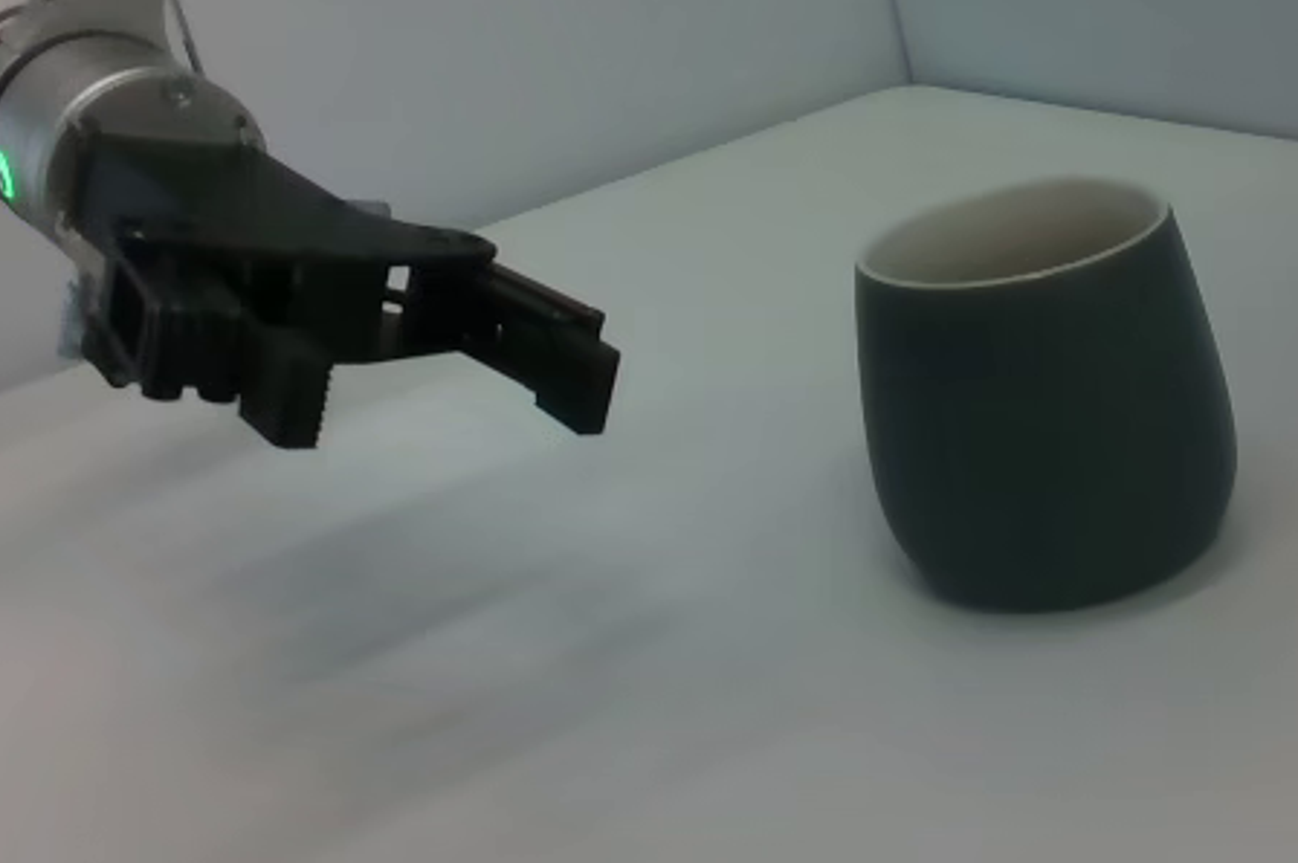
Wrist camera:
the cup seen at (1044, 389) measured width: 9 cm
